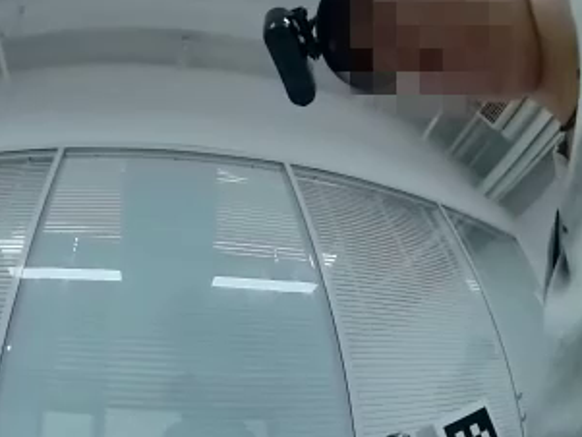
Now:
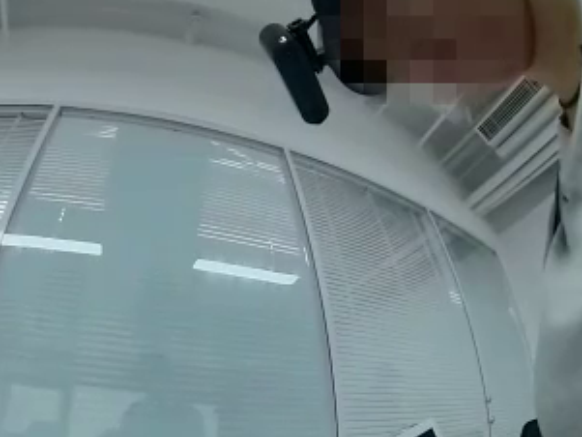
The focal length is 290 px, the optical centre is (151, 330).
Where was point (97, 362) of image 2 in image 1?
[119, 387]
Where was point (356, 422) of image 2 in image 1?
[382, 425]
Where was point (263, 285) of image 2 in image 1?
[285, 296]
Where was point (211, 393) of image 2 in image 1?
[230, 410]
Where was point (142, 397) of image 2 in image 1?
[163, 417]
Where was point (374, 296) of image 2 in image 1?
[392, 298]
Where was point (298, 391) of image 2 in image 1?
[318, 402]
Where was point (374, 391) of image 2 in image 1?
[398, 396]
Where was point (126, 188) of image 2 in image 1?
[136, 217]
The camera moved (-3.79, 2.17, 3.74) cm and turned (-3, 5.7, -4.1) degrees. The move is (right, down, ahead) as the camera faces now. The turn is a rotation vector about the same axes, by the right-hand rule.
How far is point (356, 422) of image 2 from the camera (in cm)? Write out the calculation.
Same point in image 1: (382, 425)
Lens distortion: too large to triangulate
Depth ≈ 81.0 cm
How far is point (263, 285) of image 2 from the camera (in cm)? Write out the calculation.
Same point in image 1: (285, 296)
Lens distortion: small
With the camera's turn undone = (285, 296) rotated by (3, -5.7, 4.1) degrees = (255, 291)
Shift in x = 255 - 263 = -8 px, too small to triangulate
Depth ≈ 92.4 cm
